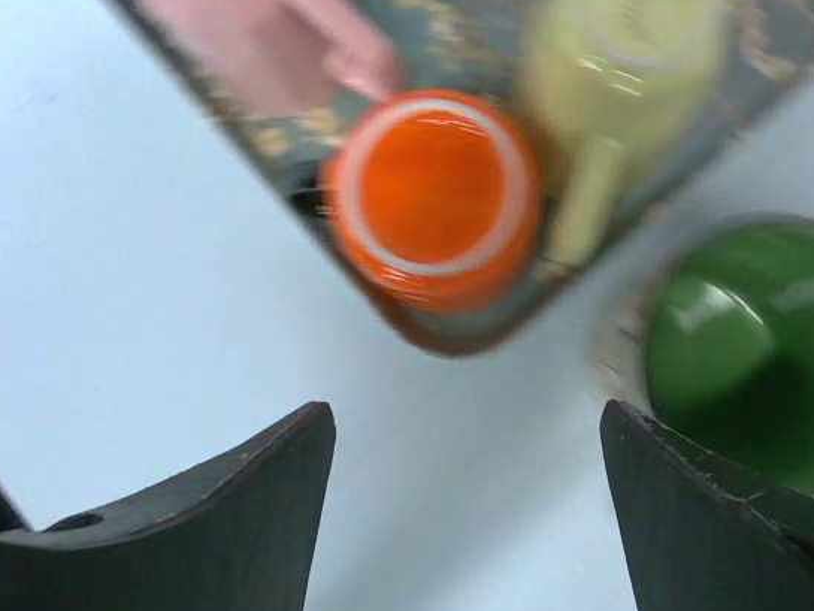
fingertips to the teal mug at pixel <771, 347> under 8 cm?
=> No
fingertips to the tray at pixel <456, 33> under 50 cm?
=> Yes
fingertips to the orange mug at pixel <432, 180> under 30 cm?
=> Yes
